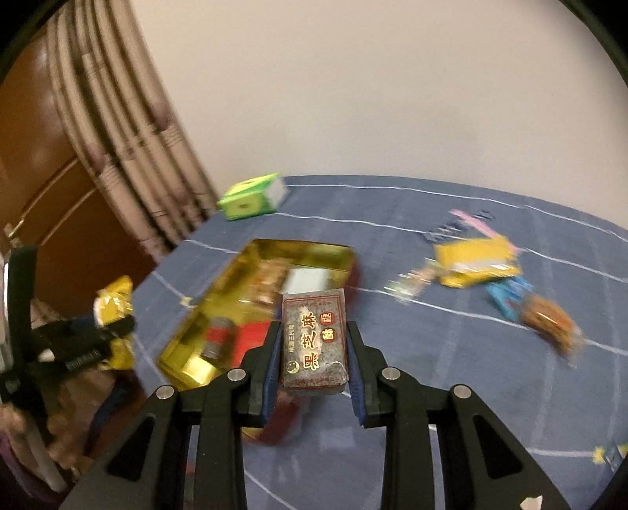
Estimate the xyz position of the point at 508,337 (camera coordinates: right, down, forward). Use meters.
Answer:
(0.203, 0.073, 0.183)

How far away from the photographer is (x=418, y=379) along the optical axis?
195 mm

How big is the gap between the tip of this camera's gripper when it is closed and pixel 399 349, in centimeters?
13.8

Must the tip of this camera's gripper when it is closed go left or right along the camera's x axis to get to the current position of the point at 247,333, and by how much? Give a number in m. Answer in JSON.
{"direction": "left", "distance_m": 0.076}

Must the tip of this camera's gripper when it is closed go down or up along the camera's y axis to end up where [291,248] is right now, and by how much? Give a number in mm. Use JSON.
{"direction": "up", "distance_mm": 62}

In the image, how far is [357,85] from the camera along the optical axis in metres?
0.375

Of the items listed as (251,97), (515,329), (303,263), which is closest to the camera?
(515,329)

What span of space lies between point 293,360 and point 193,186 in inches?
40.40

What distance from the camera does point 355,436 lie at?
175mm

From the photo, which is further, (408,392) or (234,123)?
(234,123)

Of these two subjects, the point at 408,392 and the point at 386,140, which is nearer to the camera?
the point at 408,392

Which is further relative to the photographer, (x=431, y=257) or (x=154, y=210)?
(x=154, y=210)

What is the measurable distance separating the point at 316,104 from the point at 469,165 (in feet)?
1.146

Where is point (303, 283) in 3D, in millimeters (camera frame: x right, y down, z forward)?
(-12, 22, 308)

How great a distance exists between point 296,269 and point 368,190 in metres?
0.251

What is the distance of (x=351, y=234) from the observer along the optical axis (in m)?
0.382

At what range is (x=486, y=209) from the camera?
1.061 feet

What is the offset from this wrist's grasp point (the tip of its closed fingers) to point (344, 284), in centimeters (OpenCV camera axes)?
(3.3, -1.8, 12.9)

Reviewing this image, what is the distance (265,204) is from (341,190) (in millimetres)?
168

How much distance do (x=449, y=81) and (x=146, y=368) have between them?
0.695m

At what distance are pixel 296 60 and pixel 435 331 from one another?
1.876 ft

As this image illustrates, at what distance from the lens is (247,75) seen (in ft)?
1.553

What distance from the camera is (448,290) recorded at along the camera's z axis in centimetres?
25.1

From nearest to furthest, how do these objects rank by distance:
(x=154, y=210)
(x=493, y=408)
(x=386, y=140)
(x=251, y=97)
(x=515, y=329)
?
1. (x=493, y=408)
2. (x=515, y=329)
3. (x=386, y=140)
4. (x=251, y=97)
5. (x=154, y=210)

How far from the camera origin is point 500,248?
235mm

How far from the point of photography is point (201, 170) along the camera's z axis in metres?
0.913

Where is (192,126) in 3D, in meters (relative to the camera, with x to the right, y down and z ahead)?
(-0.468, -0.547, 0.742)
